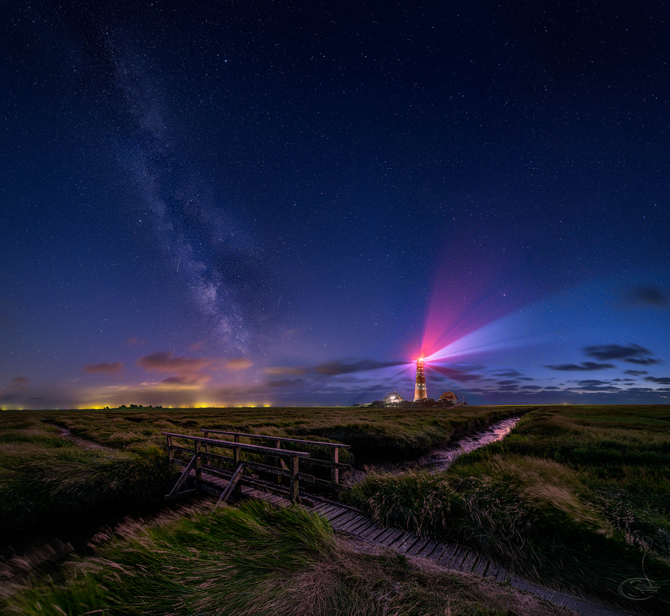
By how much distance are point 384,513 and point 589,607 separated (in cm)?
374

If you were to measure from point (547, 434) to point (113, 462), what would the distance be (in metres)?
28.5

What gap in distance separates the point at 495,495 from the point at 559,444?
1610cm

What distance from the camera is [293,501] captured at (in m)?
8.04

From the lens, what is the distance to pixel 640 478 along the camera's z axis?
10453 mm

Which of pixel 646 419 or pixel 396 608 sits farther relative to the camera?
pixel 646 419

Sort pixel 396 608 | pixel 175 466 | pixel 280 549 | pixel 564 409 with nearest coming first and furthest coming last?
pixel 396 608 < pixel 280 549 < pixel 175 466 < pixel 564 409

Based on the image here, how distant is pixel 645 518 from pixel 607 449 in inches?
571

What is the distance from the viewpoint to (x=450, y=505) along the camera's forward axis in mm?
7172

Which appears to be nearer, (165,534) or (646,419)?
(165,534)

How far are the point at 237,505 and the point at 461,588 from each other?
21.6 ft

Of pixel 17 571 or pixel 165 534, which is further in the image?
pixel 17 571

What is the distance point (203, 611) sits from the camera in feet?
12.6

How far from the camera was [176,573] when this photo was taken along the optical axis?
453 centimetres

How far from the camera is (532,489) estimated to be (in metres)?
7.11

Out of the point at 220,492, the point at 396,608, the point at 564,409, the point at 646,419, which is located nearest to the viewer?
the point at 396,608

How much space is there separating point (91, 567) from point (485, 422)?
54999 millimetres

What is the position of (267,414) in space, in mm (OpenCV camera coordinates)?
(-11555, 18110, 55594)

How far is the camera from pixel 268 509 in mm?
7254

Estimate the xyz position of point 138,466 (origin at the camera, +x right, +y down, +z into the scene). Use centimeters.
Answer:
(-809, 651, 1343)

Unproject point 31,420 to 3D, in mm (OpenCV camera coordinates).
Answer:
(-39857, 14769, 42812)

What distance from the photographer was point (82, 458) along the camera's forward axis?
46.8ft

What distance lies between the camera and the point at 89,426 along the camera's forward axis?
3428cm
